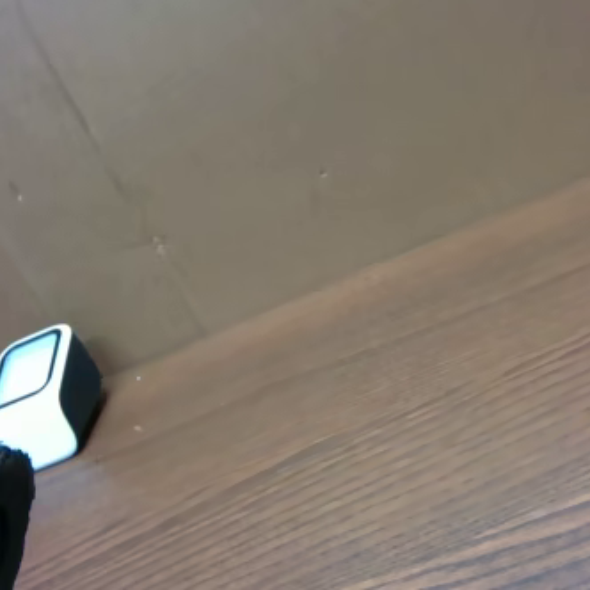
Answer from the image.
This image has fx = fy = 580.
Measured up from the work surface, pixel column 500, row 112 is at 10.3 cm.
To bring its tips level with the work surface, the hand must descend 19.5 cm.
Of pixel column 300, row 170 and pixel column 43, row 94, pixel column 43, row 94 is higher.
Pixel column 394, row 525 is 0.0 cm above the work surface.
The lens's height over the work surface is 26.0 cm.
